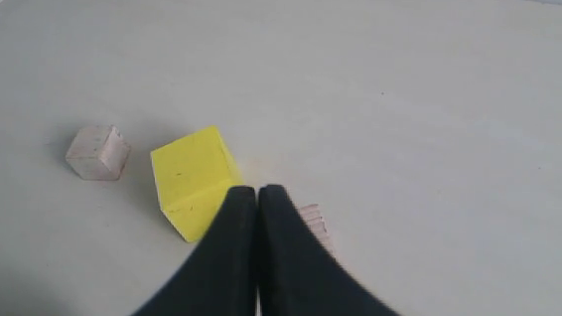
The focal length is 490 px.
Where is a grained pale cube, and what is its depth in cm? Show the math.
Location: (98, 150)
Opposite edges: (68, 151), (128, 153)
Apparent span = √((128 − 68)² + (153 − 151)²) = 60 px
Actual span ≈ 5.8 cm
Depth = focal length × actual span / apparent span = 490 × 5.8 / 60 = 47.4 cm
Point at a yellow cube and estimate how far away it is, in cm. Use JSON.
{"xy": [196, 170], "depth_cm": 39.1}
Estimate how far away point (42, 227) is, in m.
0.481
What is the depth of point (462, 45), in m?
0.490
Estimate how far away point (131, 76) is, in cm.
60.2
